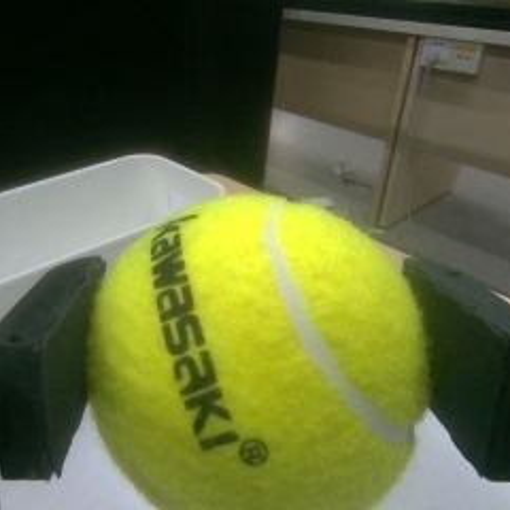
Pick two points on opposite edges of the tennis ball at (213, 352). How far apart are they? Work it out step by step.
Real size ~ 5.9 cm
Opposite edges: (90, 352), (423, 352)
Apparent size = 423 - 90 = 333 px
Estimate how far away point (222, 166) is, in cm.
152.6
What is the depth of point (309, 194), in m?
2.152
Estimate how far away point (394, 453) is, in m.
0.077
